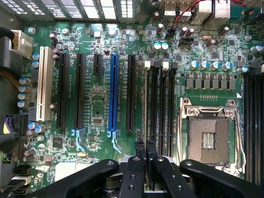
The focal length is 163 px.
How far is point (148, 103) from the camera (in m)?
0.20
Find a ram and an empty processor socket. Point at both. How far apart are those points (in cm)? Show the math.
Ram: at (144, 103), depth: about 19.4 cm
Empty processor socket: at (208, 138), depth: about 19.4 cm
Difference in the image plane: about 8.8 cm
Depth difference = 19.4 - 19.4 = 0.0 cm
Straight-line distance = sqrt(difference in the image plane^2 + depth difference^2) = sqrt(8.8^2 + 0.0^2) = 8.8 cm
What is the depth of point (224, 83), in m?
0.19
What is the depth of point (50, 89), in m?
0.19
